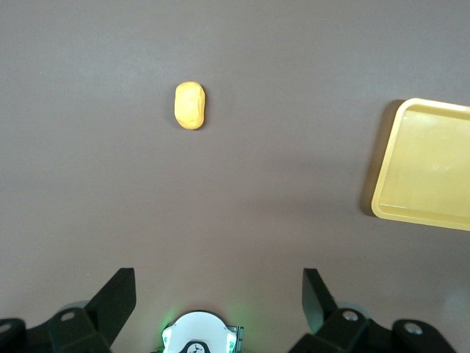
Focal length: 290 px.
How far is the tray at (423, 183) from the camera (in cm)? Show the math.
True size ≈ 26.0 cm
Edge pixels: (419, 222), (436, 102)
Size in pixels = √((436 − 419)² + (222 − 102)²) = 121 px
Depth = focal length × true size ÷ size in pixels = 290 × 26.0 ÷ 121 = 62.3 cm
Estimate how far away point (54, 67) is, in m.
0.581
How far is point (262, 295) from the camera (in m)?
0.700
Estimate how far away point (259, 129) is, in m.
0.607
